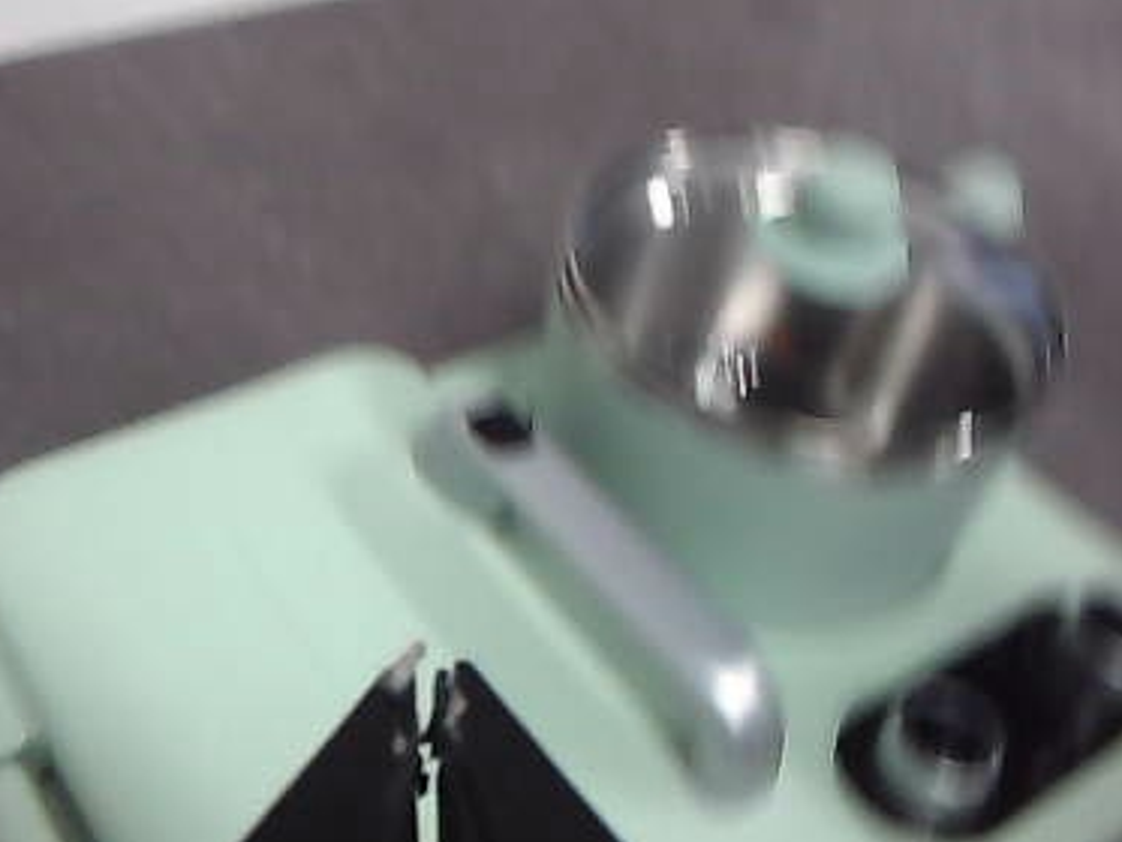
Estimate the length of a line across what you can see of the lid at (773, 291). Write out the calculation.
True span ≈ 15.7 cm
Edge pixels: (564, 262), (1059, 331)
Span in pixels = √((1059 - 564)² + (331 - 262)²) = 500 px
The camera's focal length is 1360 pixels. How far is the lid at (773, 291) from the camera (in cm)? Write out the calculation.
Depth = focal length × true span / span in pixels = 1360 × 15.7 / 500 = 42.7 cm
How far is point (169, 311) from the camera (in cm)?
60.9
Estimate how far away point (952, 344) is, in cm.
46.6
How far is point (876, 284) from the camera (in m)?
0.425
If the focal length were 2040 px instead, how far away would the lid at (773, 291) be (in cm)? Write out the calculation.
Depth = focal length × true span / span in pixels = 2040 × 15.7 / 500 = 64.1 cm
